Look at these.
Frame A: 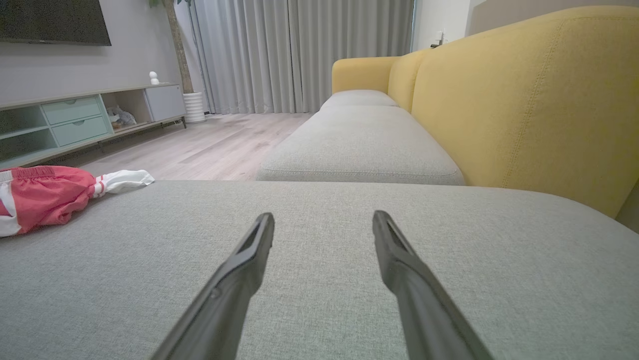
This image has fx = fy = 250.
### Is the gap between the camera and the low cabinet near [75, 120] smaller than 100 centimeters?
No.

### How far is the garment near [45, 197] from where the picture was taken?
~33 centimeters.

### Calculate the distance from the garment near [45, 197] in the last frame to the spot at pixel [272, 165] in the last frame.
~43 centimeters.

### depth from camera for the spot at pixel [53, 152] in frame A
~159 centimeters.

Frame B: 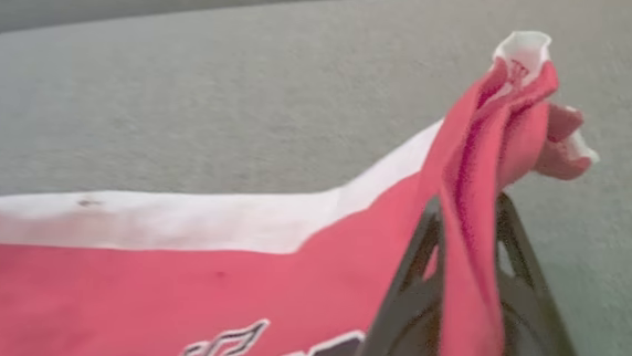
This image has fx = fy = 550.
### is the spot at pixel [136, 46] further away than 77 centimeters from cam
No.

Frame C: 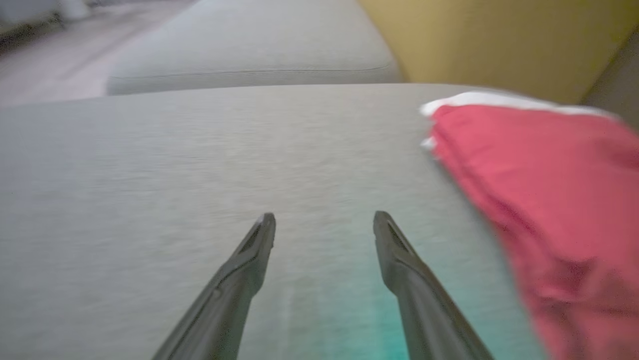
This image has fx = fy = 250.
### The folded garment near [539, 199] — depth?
~11 centimeters.

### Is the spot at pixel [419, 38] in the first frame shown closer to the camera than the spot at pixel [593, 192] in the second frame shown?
No.

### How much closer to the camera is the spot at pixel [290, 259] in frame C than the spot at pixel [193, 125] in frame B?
15 centimeters.

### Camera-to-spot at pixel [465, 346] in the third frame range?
~5 centimeters.

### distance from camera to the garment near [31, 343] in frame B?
~19 centimeters.

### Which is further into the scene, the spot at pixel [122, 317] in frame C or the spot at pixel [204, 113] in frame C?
The spot at pixel [204, 113] in frame C.

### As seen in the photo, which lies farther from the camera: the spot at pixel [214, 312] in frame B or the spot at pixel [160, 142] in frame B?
The spot at pixel [160, 142] in frame B.

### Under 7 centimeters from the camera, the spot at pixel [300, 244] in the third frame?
No.

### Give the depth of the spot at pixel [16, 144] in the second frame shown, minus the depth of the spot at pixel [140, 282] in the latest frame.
18 centimeters.

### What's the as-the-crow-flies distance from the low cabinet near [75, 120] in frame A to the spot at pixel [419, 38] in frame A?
~326 centimeters.

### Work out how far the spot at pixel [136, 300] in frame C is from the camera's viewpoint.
~11 centimeters.

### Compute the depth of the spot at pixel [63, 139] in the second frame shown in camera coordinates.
~29 centimeters.

